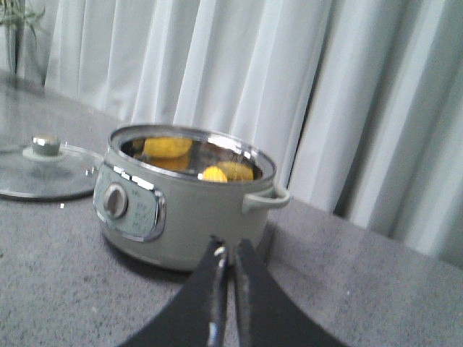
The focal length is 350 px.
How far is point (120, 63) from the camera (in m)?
1.092
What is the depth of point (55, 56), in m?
1.260
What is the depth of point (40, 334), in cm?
32.7
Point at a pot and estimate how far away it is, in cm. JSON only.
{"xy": [176, 186], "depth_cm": 40.0}
